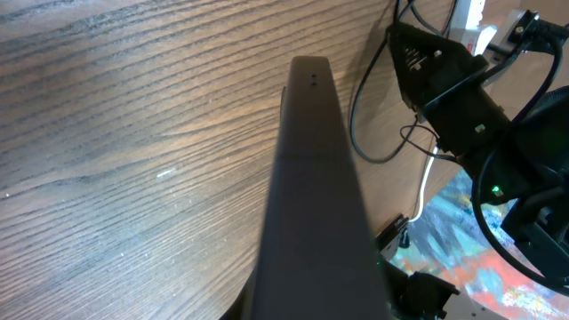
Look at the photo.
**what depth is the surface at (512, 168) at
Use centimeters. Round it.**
Approximately 25 cm.

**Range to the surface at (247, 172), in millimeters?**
Approximately 283 mm.

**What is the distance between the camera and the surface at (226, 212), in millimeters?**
Approximately 284 mm.

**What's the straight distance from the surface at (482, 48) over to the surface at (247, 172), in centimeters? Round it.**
Approximately 42 cm.

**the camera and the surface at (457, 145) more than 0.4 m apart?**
No.

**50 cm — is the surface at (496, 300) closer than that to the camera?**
No.

